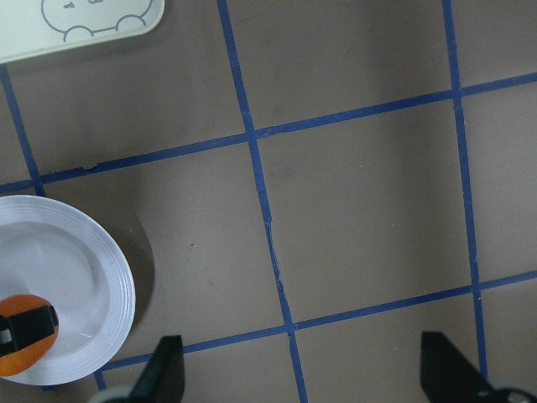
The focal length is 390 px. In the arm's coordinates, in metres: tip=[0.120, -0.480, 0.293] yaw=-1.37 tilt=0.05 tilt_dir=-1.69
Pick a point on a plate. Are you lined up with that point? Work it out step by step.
Plate: at (60, 258)
Spot straight below the gripper: (269, 219)
Offset right in the image ≈ -0.240 m
Offset up in the image ≈ -0.038 m
Image right, in the arm's axes = (cos(yaw), sin(yaw)) = (cos(-1.37), sin(-1.37)) = (0.199, -0.980)
Image up, in the arm's axes = (-sin(yaw), cos(yaw)) = (0.980, 0.199)
Move = offset right × image right + offset up × image up = -0.240 × (0.199, -0.980) + (-0.038) × (0.980, 0.199) = (-0.085, 0.228) m
Goal = tip + move = (0.120, -0.480) + (-0.085, 0.228) = (0.035, -0.252) m
Distance to move = √((-0.085)² + 0.228²) = 0.243 m
Lined up (within 0.02 m)? 0.243 ≥ 0.02, so no
